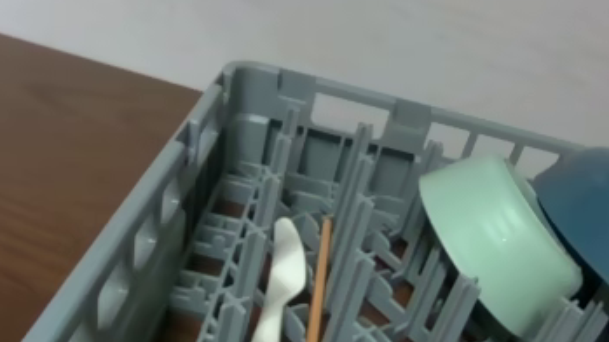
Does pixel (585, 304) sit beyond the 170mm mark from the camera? Yes
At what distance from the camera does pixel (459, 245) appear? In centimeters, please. 30.3cm
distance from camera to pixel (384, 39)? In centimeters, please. 56.7cm
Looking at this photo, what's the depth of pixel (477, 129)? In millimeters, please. 444mm
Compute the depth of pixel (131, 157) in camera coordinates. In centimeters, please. 47.6cm
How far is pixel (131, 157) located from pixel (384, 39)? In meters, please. 0.269m
